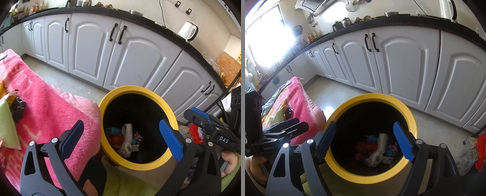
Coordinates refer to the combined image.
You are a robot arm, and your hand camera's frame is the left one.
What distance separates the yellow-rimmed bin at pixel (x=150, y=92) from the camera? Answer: about 33.6 centimeters
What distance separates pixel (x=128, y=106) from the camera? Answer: about 36.9 centimeters
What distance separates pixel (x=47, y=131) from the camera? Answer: about 11.0 centimeters
